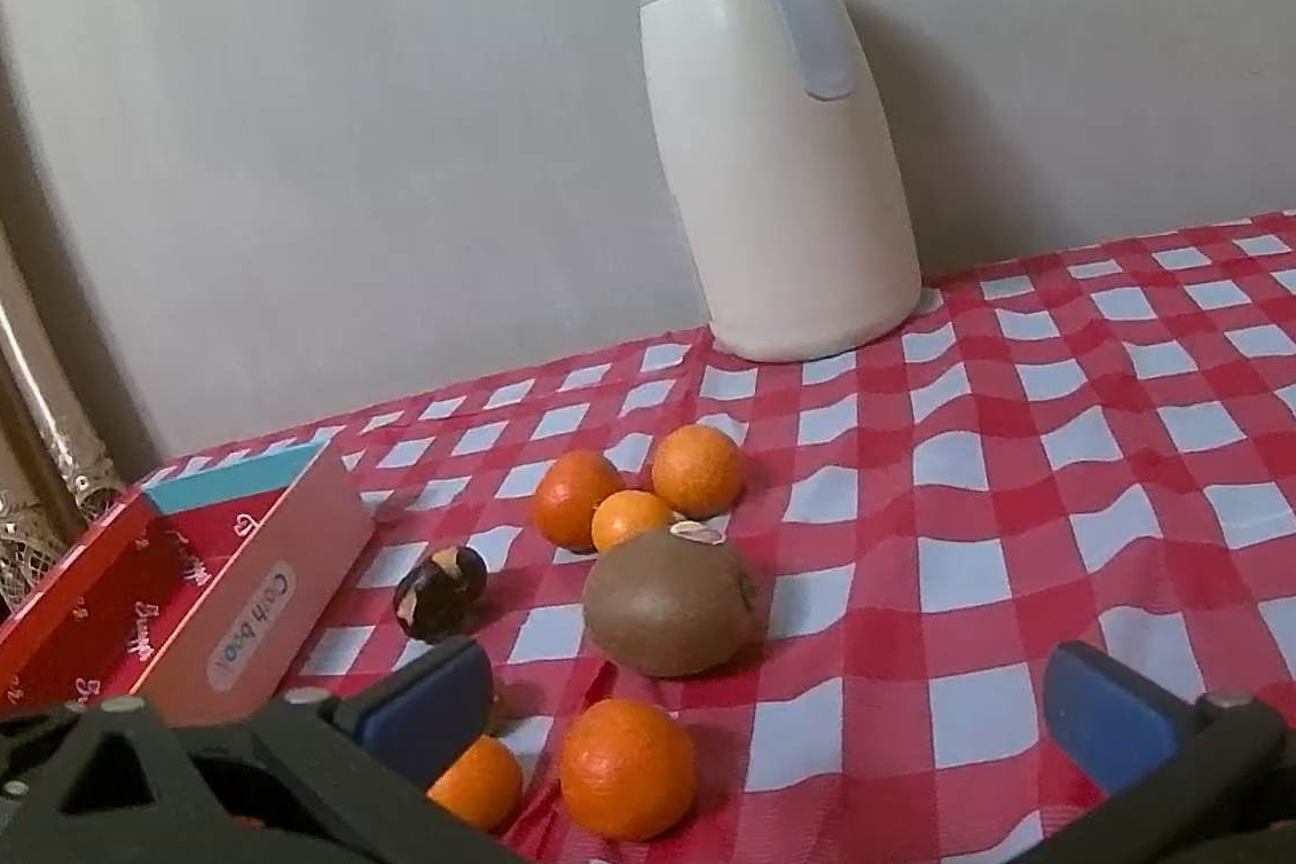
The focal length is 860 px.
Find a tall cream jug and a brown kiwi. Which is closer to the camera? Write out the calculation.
Tall cream jug: pixel (769, 119), depth ≈ 40.8 cm
Brown kiwi: pixel (667, 601), depth ≈ 25.9 cm
Compare the depths: 25.9 < 40.8
Closer to the camera: brown kiwi
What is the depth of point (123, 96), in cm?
54.6
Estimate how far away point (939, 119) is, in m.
0.53
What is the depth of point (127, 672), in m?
0.35
